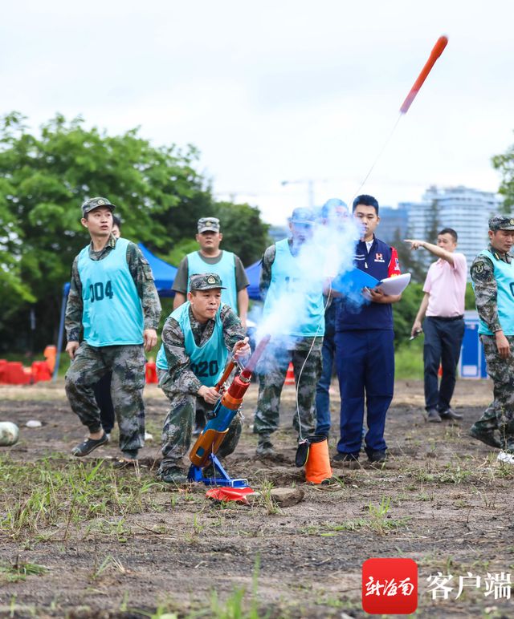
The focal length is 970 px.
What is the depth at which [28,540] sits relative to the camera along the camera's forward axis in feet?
16.4

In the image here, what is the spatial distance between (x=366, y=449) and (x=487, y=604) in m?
4.39

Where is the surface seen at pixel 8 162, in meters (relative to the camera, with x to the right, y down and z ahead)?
(-8.51, -5.05, 33.25)

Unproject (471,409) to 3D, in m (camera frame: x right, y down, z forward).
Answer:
(2.94, 1.37, 13.27)

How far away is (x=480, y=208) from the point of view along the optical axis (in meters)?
9.97

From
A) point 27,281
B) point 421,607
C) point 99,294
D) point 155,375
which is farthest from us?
point 27,281

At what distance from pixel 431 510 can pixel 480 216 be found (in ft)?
17.8

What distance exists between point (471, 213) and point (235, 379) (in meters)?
4.85

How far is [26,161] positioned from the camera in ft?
111

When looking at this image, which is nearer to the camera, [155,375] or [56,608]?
[56,608]

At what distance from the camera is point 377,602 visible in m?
3.62

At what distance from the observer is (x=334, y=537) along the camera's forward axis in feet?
16.1

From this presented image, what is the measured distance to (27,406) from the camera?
14719mm

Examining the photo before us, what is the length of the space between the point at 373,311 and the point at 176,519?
2.96m

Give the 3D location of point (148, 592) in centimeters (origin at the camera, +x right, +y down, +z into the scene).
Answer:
(-43, 113, 388)

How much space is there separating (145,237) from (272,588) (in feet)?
101

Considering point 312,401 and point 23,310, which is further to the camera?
point 23,310

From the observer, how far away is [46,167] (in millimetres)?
33438

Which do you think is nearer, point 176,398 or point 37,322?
point 176,398

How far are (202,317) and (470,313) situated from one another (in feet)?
57.3

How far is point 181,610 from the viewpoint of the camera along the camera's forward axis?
3.52 m

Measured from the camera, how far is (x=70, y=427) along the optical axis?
37.7 feet

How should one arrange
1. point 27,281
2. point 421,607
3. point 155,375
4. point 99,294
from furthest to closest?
point 27,281 > point 155,375 > point 99,294 > point 421,607
